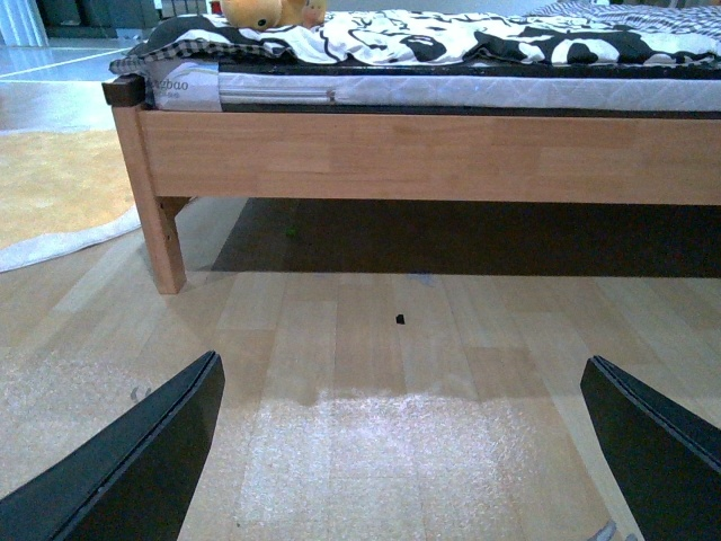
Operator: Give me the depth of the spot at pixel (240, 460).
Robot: 0.65 m.
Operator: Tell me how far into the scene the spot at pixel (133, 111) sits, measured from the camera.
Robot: 0.81 m.
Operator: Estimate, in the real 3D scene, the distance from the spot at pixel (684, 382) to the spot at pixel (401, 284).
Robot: 0.59 m.
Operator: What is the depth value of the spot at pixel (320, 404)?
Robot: 0.76 m.
